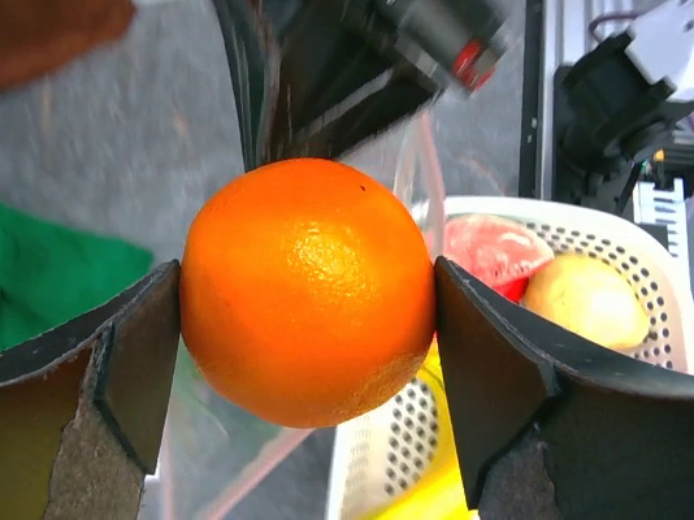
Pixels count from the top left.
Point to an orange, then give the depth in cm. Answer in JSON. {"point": [308, 293], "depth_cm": 11}
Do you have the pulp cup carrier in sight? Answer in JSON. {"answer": false}
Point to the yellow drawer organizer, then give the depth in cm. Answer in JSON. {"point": null, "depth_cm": null}
